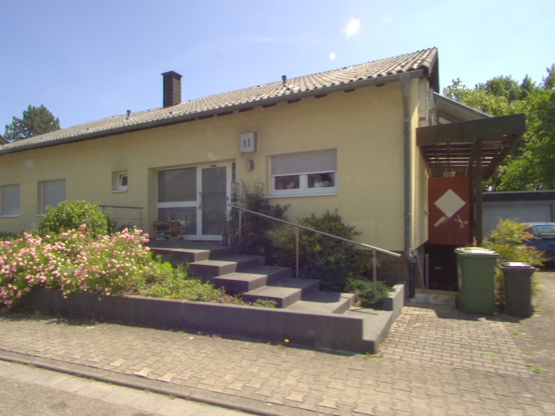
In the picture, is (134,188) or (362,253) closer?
(362,253)

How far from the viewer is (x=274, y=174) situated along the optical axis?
8.63m

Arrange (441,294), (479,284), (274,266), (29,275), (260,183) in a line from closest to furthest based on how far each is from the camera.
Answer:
(29,275) → (479,284) → (274,266) → (260,183) → (441,294)

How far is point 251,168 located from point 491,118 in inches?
201

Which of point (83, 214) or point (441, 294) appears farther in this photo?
point (441, 294)

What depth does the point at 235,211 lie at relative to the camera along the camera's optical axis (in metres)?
9.25

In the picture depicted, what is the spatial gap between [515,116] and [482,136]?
637 millimetres

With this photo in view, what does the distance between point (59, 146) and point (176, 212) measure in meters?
5.42

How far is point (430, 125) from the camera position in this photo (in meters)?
9.02

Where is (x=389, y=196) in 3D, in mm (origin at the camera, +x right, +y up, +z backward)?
(2229, 222, -7374)

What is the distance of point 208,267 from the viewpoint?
18.9 feet

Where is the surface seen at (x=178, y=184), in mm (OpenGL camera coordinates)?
(-2870, 653, -10207)

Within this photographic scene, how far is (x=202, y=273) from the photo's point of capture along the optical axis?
5788mm

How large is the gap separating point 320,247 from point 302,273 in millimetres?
614

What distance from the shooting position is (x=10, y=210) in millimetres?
13342

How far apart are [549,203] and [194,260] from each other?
637 inches

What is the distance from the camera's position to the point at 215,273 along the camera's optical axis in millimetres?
5700

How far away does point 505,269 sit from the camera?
240 inches

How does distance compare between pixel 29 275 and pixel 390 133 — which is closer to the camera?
pixel 29 275

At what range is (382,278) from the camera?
7.44 metres

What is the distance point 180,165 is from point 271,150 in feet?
9.38

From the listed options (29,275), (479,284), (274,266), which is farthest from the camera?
(274,266)

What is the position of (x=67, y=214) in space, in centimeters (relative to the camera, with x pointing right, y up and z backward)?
(-457, -14, -748)
